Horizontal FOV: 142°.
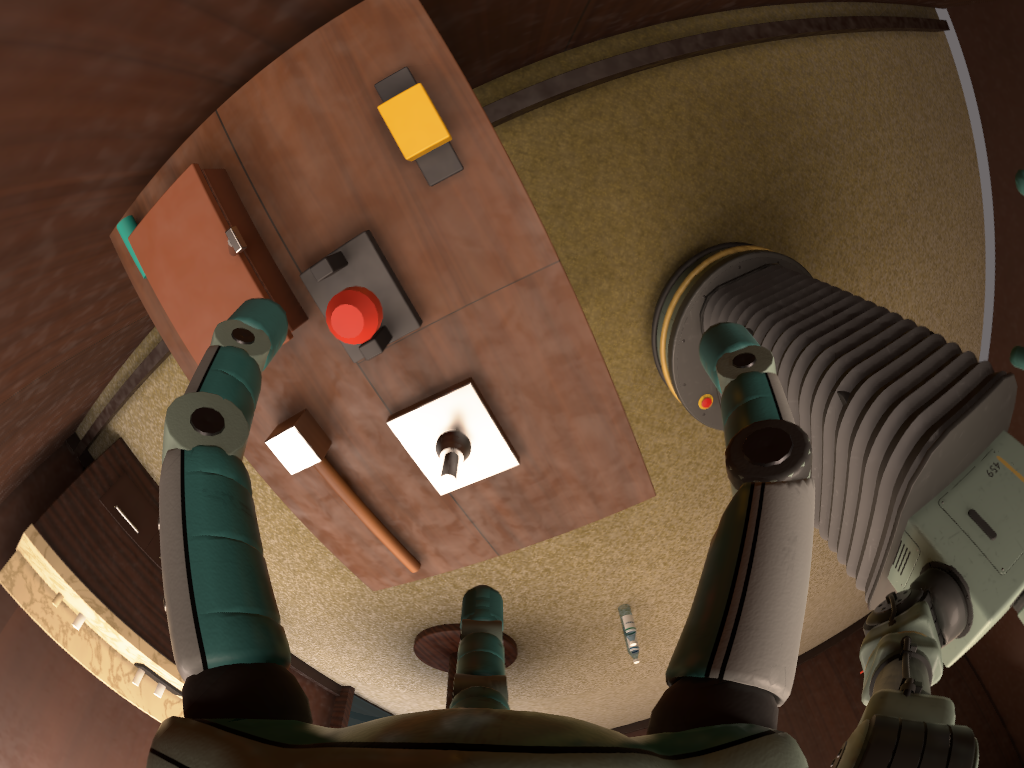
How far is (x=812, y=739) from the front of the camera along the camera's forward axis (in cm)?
194.8

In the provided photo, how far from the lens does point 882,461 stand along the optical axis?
393 millimetres

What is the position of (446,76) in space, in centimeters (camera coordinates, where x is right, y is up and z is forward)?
(-6.1, 28.4, 30.4)

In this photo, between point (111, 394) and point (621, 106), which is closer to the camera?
point (621, 106)

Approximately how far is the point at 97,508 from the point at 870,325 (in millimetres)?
2617

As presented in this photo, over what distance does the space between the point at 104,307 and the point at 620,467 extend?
113.9 centimetres

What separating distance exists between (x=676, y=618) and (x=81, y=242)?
279.2 cm

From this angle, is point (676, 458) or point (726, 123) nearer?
point (726, 123)

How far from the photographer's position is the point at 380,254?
1.205 feet

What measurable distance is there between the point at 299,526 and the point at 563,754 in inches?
75.82

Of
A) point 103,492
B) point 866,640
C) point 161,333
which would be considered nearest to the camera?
point 866,640

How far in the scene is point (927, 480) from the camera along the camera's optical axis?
323mm

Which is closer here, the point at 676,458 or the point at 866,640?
the point at 866,640

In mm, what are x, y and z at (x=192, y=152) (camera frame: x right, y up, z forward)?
(-354, 257, 308)

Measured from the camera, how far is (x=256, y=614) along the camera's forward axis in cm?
4.4

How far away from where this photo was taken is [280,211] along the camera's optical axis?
1.151 ft

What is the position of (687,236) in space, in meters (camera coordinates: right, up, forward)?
(0.529, 0.444, 1.112)

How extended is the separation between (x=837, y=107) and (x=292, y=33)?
63.01 inches

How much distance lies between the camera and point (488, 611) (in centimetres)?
15.2

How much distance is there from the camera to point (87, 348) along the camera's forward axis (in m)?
0.712

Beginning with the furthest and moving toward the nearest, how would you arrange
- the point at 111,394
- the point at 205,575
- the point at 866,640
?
1. the point at 111,394
2. the point at 866,640
3. the point at 205,575

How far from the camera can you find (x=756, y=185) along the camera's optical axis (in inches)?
40.66

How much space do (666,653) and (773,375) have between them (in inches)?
116.15
